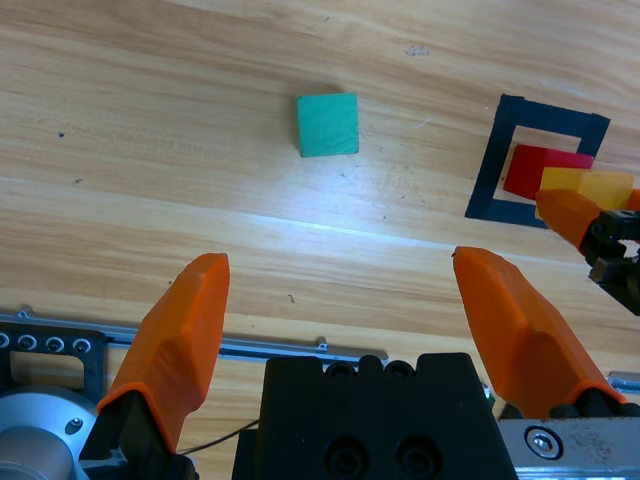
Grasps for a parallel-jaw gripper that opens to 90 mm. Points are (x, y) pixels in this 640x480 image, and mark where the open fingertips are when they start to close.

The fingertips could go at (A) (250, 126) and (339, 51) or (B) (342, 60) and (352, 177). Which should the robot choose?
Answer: B

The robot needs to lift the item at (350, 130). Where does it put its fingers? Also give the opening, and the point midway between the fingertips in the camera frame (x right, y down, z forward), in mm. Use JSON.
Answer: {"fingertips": [[280, 125], [364, 121]], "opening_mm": 63, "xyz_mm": [3, -89, 293]}

